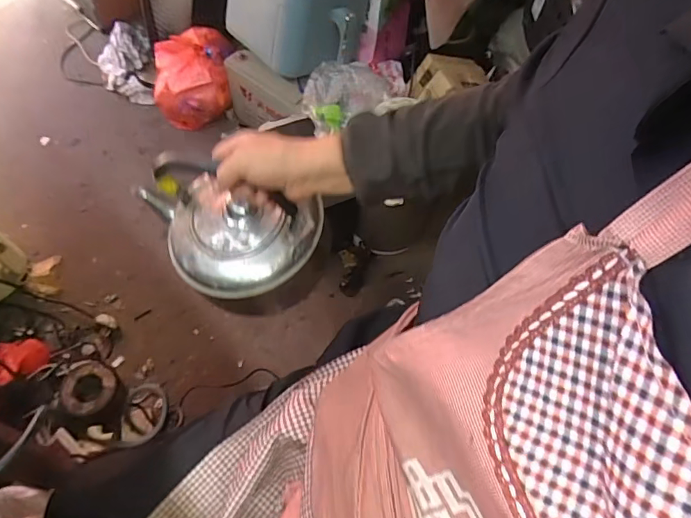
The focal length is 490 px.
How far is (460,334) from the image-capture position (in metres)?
0.25

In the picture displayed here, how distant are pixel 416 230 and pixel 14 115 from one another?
127.7cm

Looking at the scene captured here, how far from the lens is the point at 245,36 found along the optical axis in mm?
1219

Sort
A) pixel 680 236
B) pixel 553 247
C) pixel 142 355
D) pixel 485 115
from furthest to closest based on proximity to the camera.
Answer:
pixel 142 355 → pixel 485 115 → pixel 553 247 → pixel 680 236

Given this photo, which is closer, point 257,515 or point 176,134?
point 257,515

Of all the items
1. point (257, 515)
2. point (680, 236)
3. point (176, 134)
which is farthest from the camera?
point (176, 134)

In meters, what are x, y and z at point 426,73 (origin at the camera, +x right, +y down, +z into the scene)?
(0.218, -0.501, 1.299)

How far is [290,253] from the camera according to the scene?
66.8 cm

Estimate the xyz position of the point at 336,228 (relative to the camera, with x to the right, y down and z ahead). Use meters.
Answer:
(-0.024, -0.081, 1.262)

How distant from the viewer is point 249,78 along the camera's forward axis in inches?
53.09

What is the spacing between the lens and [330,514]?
336mm

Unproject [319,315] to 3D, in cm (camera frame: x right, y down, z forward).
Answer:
(-6.6, 13.9, 121.8)

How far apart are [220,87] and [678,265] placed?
1437 mm

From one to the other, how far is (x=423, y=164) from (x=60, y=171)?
135.9cm

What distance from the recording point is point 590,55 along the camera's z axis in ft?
0.81

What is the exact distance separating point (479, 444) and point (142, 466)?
453 millimetres

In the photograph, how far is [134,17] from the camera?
172.0cm

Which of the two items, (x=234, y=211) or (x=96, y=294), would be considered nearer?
(x=234, y=211)

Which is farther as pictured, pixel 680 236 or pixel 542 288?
pixel 542 288

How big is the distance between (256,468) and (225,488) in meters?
0.07

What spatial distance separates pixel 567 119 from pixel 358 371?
292mm

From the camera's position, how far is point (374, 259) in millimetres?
1316

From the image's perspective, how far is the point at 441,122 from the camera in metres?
0.48
